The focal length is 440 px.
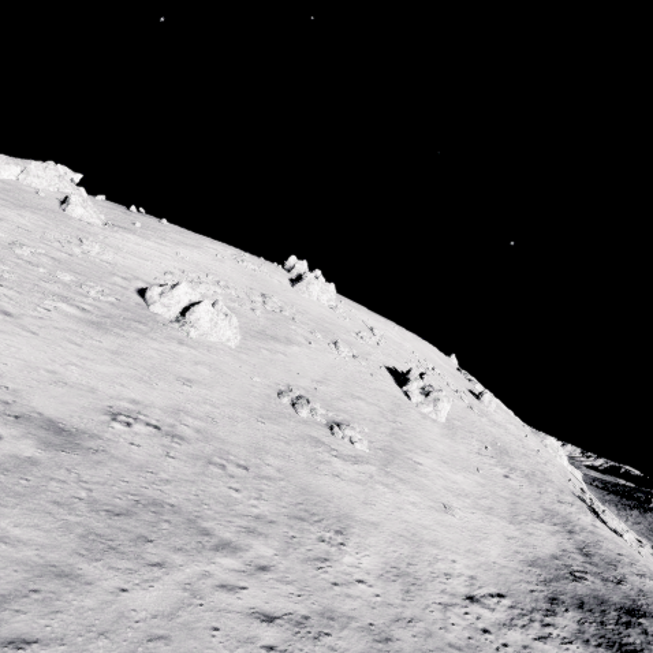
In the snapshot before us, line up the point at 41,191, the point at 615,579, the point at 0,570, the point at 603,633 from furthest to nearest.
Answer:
the point at 41,191, the point at 615,579, the point at 603,633, the point at 0,570

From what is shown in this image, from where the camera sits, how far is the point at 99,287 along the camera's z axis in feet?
98.9

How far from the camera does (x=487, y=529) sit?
1051 inches

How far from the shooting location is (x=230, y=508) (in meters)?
16.6

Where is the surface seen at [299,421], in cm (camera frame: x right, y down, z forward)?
(-152, 574, 2720)

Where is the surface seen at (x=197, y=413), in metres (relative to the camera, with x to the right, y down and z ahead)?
(-6.14, 4.15, 21.94)

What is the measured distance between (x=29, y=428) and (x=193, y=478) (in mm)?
5627

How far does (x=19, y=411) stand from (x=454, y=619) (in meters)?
17.2

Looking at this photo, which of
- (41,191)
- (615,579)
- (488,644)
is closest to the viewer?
(488,644)

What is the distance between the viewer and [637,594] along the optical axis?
2526 cm

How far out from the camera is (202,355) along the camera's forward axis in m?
28.6

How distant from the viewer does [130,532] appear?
1336 cm

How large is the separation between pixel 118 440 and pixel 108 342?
28.9 ft

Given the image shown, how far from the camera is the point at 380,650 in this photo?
1338cm

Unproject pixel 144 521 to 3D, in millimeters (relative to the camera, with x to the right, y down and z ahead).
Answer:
(-5433, 5841, 14017)

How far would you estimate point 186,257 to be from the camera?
151 ft

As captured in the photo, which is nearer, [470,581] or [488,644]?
[488,644]

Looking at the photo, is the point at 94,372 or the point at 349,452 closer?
the point at 94,372

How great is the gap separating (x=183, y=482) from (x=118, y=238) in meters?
33.1

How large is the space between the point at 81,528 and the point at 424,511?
17.8 meters

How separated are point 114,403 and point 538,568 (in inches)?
940

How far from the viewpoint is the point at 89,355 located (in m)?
22.0

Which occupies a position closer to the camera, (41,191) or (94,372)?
(94,372)
